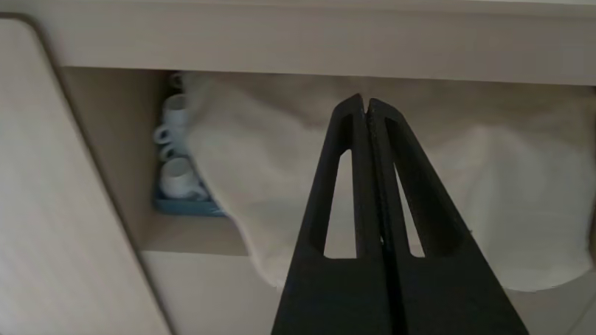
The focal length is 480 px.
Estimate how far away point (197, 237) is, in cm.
85.4
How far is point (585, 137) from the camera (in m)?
0.794
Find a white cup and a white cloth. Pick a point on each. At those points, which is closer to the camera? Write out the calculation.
White cup: at (181, 185), depth ≈ 85.9 cm
White cloth: at (505, 133), depth ≈ 75.5 cm
Comparison: 75.5 < 85.9
Closer to the camera: white cloth
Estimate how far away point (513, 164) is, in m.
0.767
